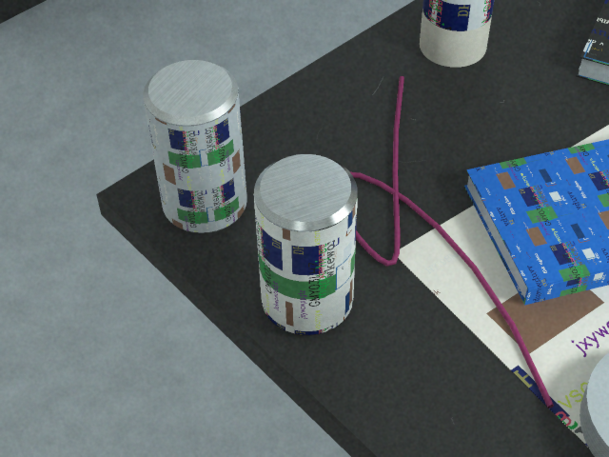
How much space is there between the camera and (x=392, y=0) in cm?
236.5

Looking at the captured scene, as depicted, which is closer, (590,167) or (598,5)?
(590,167)

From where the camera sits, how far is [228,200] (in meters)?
0.77

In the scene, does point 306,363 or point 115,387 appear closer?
point 306,363

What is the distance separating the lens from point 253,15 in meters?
2.34

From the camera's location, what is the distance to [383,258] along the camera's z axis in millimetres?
771

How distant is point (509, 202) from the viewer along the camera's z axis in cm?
78.5

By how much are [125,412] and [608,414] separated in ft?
3.76

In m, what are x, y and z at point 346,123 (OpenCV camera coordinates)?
(0.035, -0.088, 0.870)

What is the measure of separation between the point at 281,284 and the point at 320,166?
0.08 m

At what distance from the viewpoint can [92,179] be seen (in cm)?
201.9

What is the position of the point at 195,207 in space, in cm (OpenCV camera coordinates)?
(-8.0, -1.6, 76.7)

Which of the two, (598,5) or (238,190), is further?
(598,5)

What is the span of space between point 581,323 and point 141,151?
56.85 inches

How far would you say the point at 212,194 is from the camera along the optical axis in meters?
0.76

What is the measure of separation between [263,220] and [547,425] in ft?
0.76

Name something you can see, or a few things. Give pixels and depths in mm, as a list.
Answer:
- can [306, 242]: 650 mm

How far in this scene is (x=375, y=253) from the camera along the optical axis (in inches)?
30.46
